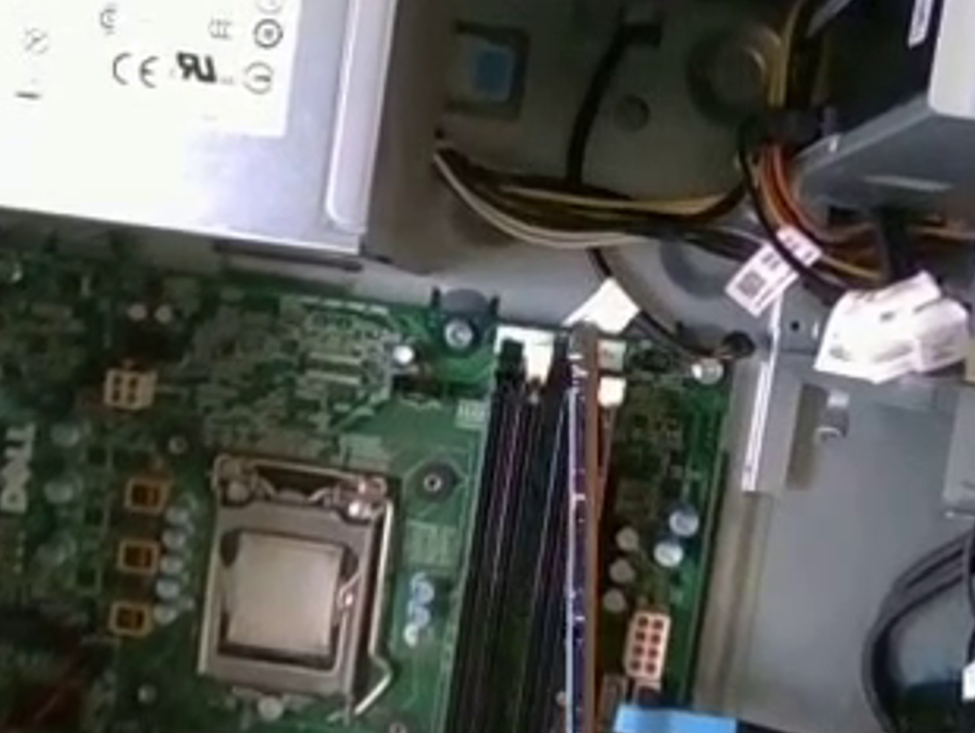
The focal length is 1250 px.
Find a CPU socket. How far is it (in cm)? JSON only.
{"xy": [300, 533], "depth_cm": 35.8}
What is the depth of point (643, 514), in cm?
35.4
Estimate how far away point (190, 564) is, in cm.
36.3
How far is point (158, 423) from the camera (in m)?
0.361
